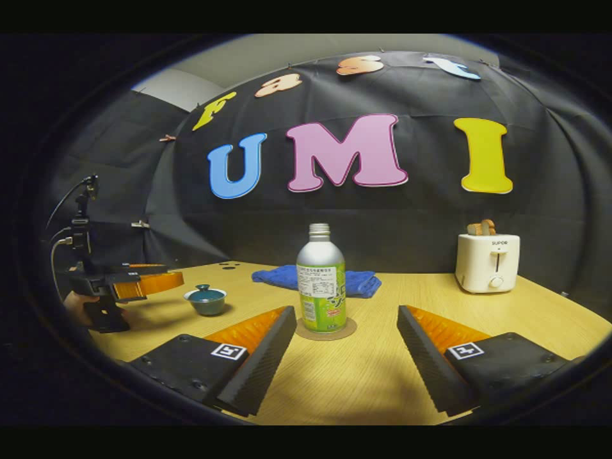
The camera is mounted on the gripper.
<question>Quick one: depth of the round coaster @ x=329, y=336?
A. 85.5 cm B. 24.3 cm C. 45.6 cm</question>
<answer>B</answer>
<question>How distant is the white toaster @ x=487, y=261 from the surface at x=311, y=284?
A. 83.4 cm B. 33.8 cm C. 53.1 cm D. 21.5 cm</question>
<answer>B</answer>
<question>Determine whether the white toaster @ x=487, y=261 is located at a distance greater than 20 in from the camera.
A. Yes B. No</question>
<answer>B</answer>
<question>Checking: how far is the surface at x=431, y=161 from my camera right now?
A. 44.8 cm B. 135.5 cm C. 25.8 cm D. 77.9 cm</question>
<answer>A</answer>
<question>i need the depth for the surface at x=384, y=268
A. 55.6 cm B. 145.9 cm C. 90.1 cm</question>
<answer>A</answer>
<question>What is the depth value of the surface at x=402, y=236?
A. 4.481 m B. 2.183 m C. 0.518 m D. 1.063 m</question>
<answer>C</answer>
